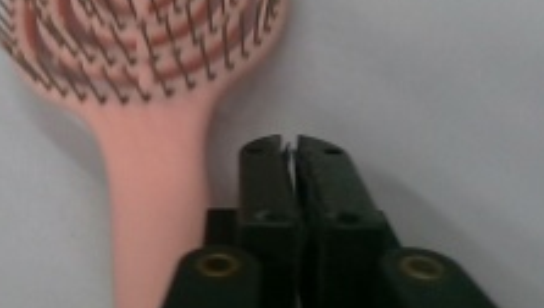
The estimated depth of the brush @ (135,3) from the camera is 121 millimetres.
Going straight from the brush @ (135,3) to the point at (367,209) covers 76 millimetres.
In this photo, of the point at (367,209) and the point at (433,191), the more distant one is the point at (433,191).
